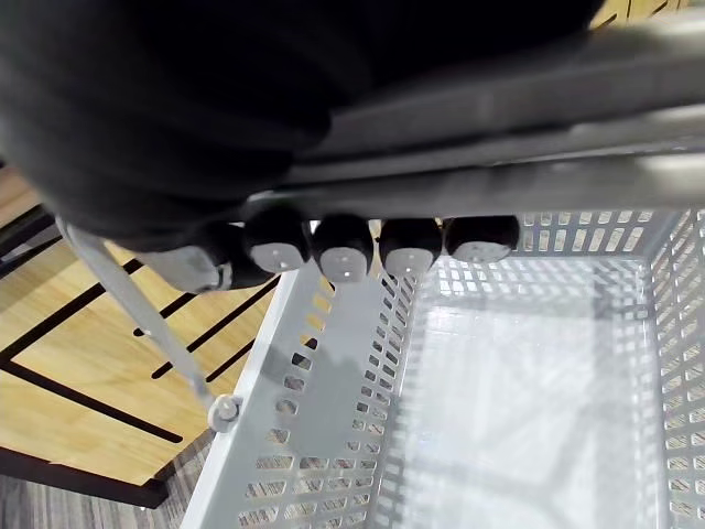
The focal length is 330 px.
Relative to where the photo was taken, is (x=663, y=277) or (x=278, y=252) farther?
(x=663, y=277)

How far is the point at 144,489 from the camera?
0.816 metres

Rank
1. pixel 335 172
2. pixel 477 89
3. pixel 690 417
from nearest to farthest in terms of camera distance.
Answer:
pixel 477 89, pixel 335 172, pixel 690 417

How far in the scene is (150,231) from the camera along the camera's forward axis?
0.068 m

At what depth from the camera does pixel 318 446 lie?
218 mm

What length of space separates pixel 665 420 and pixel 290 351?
29.1cm

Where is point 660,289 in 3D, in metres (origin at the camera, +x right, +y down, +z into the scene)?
(0.262, 0.010, 0.273)

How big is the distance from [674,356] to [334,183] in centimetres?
31.6

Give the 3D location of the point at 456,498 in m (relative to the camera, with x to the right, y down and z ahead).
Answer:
(0.093, 0.183, 0.275)

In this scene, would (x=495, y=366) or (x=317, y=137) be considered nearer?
(x=317, y=137)

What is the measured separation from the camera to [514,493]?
10.46 inches

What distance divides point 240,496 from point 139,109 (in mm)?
170

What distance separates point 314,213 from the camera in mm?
82

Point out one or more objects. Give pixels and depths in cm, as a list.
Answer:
- basket handle (142, 301): 10.8 cm

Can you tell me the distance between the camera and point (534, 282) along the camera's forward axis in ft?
1.074

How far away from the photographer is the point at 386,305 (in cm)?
29.9

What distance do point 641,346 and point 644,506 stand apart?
12.1 cm

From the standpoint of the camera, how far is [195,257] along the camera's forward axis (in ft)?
0.274
